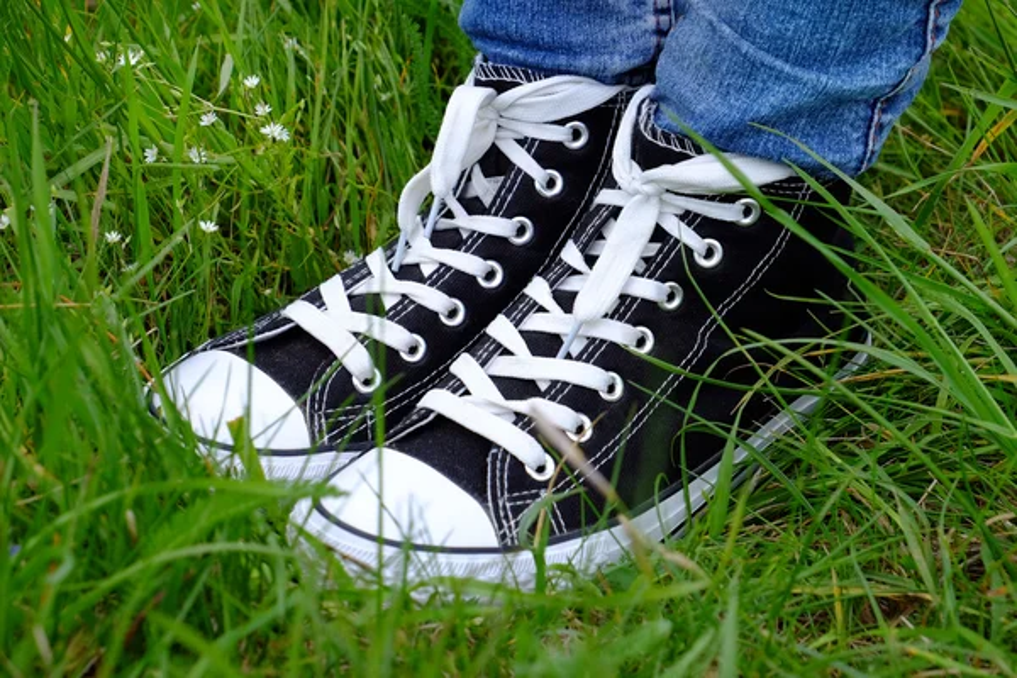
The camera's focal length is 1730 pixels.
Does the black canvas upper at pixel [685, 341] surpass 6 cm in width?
Yep

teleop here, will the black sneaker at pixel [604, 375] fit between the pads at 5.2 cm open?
Nope

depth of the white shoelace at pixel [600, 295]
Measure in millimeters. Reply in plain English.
Relative to the camera, the white shoelace at pixel [600, 295] sits at a depth of 735 mm.

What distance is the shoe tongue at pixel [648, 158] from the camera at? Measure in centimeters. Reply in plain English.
Relative to the camera, the shoe tongue at pixel [648, 158] sits at a depth of 75 cm.

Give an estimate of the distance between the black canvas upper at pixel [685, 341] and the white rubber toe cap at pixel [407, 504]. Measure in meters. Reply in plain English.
Straight-line distance, the black canvas upper at pixel [685, 341] to the white rubber toe cap at pixel [407, 504]: 0.14 m.

